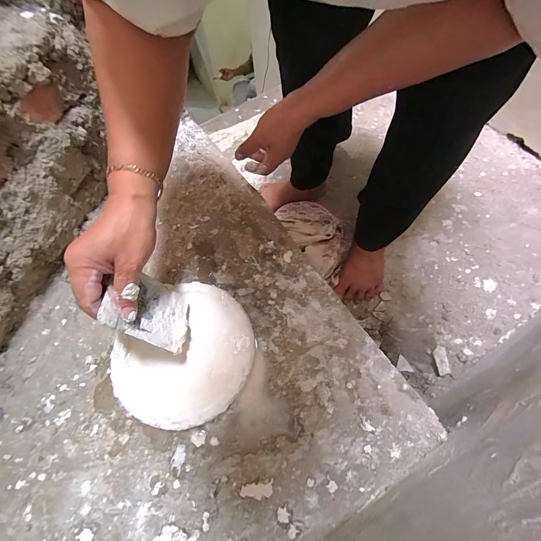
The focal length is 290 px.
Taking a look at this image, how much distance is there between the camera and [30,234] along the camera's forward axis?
1.182ft

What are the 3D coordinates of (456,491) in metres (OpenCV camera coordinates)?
(0.133, 0.158, 0.208)

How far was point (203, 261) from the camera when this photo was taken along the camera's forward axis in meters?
0.441

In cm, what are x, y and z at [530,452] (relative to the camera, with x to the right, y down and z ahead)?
(17.5, 12.3, 19.5)

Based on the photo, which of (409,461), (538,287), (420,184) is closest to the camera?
(409,461)

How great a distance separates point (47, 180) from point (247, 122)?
2.190ft

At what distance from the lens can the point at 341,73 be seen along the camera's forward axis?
32.2 centimetres

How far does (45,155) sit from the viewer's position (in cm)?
36.0

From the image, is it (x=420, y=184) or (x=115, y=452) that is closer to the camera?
(x=115, y=452)

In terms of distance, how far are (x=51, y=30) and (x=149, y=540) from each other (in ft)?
1.906

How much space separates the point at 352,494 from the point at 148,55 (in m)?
0.486

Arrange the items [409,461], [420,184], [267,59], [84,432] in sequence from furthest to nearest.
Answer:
[267,59]
[420,184]
[84,432]
[409,461]

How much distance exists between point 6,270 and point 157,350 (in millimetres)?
201

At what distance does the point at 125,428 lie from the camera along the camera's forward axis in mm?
346

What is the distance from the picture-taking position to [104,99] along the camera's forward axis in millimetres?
276

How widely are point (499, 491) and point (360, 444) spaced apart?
15.3 cm

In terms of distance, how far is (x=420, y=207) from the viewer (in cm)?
53.8

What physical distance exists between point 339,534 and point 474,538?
16.8 cm

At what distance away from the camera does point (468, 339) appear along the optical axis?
0.583 metres

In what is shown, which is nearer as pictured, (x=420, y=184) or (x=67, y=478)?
(x=67, y=478)

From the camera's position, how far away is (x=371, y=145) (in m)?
0.818

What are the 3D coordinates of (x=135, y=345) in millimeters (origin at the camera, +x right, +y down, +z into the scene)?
(-178, 99, 383)

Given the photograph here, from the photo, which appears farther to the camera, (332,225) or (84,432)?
(332,225)
